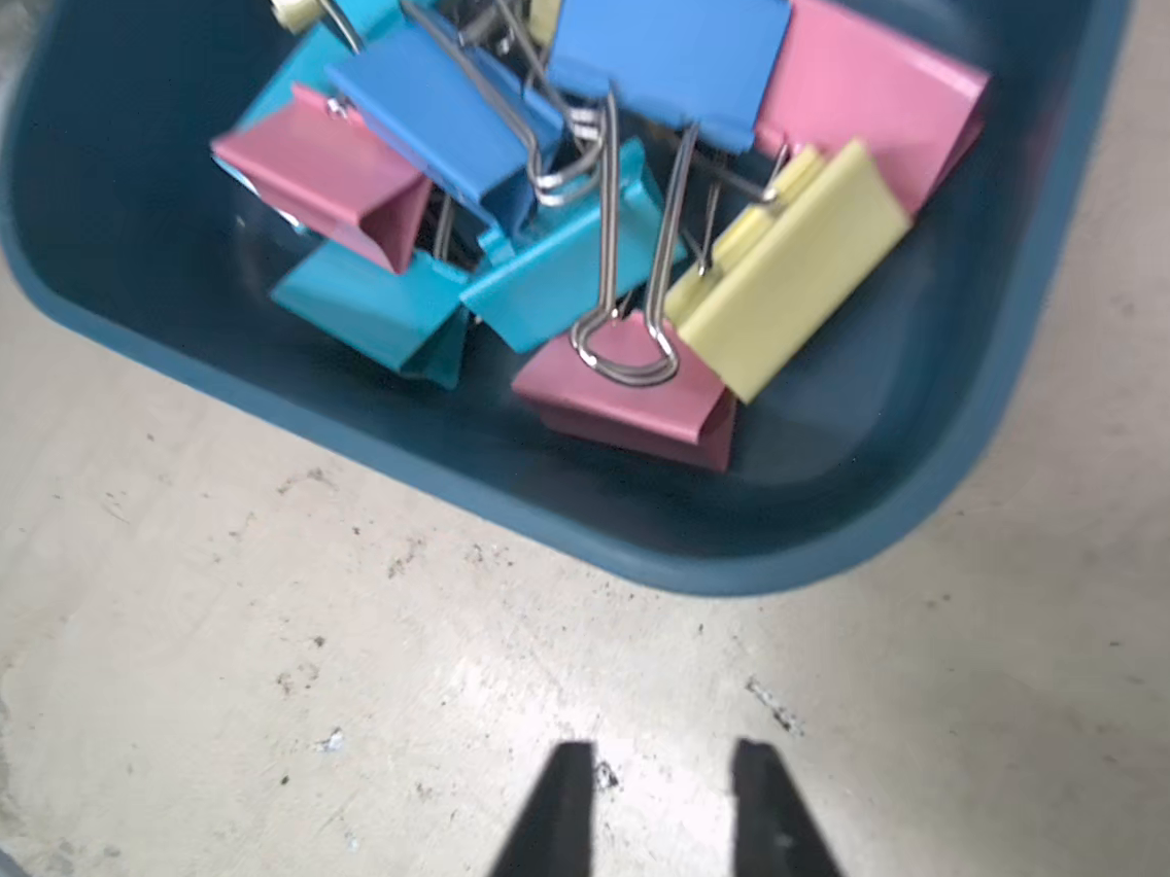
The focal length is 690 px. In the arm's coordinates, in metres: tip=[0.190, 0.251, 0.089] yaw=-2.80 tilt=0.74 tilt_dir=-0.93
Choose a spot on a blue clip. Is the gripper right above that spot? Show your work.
Blue clip: pixel (669, 33)
Where the gripper would land: (749, 700)
Gap right in the picture ≈ -0.009 m
Gap up in the picture ≈ 0.142 m
Picture right, in the arm's axes = (cos(yaw), sin(yaw)) = (cos(-2.80), sin(-2.80)) = (-0.942, -0.335)
Picture up, in the arm's axes = (-sin(yaw), cos(yaw)) = (0.335, -0.942)
Move = gap right × picture right + gap up × picture up = -0.009 × (-0.942, -0.335) + 0.142 × (0.335, -0.942) = (0.056, -0.131) m
Goal = tip + move = (0.190, 0.251) + (0.056, -0.131) = (0.246, 0.120) m
Length of the move = √(0.056² + (-0.131)²) = 0.142 m
Lined up (within 0.02 m)? 0.142 ≥ 0.02, so no
